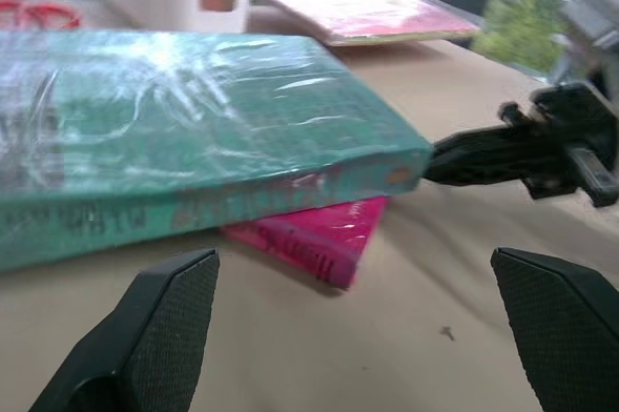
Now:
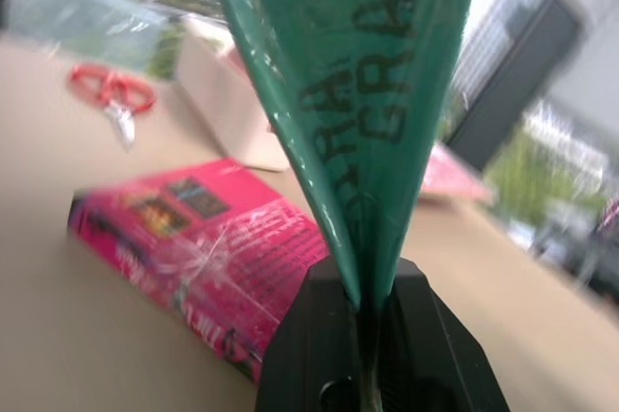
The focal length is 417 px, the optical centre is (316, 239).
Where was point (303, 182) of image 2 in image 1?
moved
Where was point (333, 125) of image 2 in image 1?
moved
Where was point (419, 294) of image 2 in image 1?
on the gripper
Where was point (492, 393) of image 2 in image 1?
on the gripper
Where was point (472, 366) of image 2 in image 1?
on the gripper
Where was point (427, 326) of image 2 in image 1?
on the gripper
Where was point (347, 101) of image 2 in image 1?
moved
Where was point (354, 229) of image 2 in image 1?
moved
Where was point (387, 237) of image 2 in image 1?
moved
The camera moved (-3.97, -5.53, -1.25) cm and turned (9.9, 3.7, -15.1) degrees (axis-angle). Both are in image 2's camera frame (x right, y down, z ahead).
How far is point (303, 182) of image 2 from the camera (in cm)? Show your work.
Match in image 1: it moved, so can't triangulate
Estimated depth ≈ 7.3 cm
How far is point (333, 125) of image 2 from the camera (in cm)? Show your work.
Match in image 1: it moved, so can't triangulate
Estimated depth ≈ 7.7 cm
